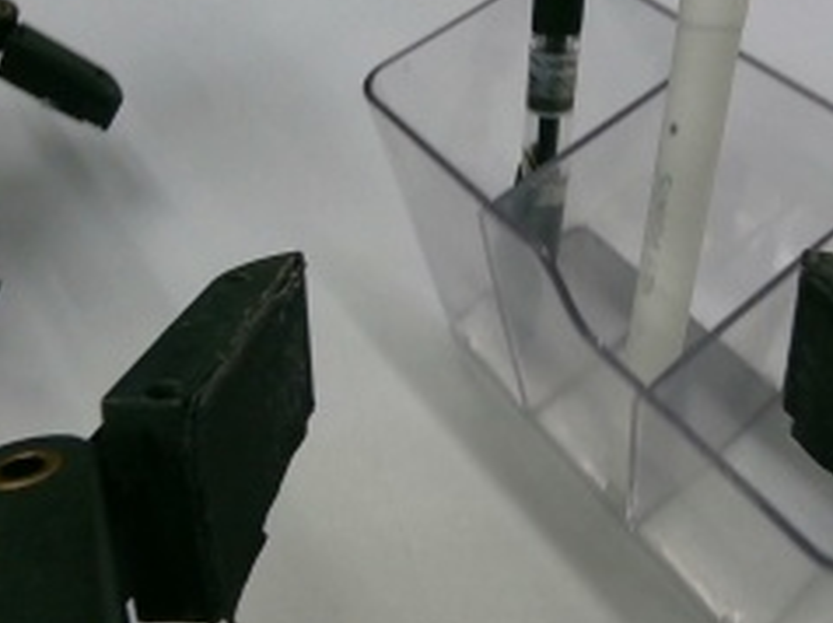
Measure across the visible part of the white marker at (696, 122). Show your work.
Actual span ≈ 1.1 cm
Edges: (666, 118), (721, 127)
Span in the image = √((721 − 666)² + (127 − 118)²) = 56 px
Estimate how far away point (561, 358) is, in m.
0.154
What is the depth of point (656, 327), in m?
0.171
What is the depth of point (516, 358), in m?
0.188
